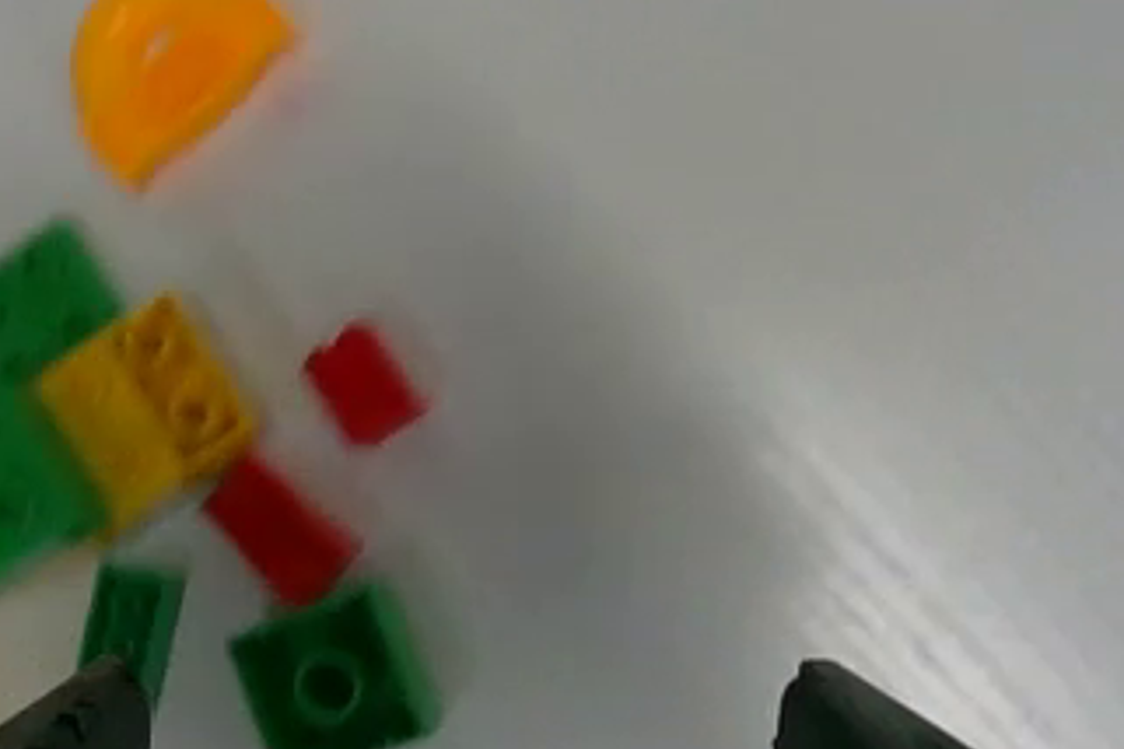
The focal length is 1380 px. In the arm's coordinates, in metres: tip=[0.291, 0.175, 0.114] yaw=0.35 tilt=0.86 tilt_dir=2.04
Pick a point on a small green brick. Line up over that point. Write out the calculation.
Small green brick: at (330, 677)
Spot straight below the gripper: (552, 606)
Offset right in the picture ≈ -0.042 m
Offset up in the picture ≈ -0.012 m
Picture right, in the arm's axes = (cos(yaw), sin(yaw)) = (cos(0.35), sin(0.35)) = (0.939, 0.343)
Picture up, in the arm's axes = (-sin(yaw), cos(yaw)) = (-0.343, 0.939)
Move = offset right × picture right + offset up × picture up = -0.042 × (0.939, 0.343) + (-0.012) × (-0.343, 0.939) = (-0.035, -0.026) m
New position = tip + move = (0.291, 0.175) + (-0.035, -0.026) = (0.256, 0.149) m
Length of the move = √((-0.035)² + (-0.026)²) = 0.044 m
Lined up before the move (within 0.02 m)? 0.044 ≥ 0.02, so no
